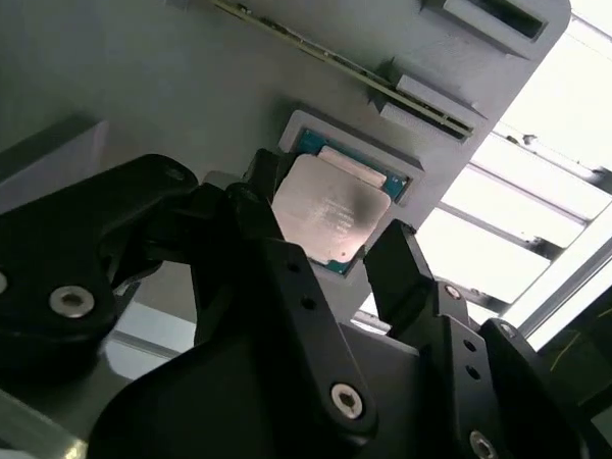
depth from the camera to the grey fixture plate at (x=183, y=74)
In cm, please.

15 cm

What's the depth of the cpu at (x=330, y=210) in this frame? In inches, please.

7 in

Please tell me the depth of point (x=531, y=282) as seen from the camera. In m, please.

0.21 m

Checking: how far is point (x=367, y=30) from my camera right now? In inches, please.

6 in

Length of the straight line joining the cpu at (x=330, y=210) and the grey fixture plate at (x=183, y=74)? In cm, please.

8 cm

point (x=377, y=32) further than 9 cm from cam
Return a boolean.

True

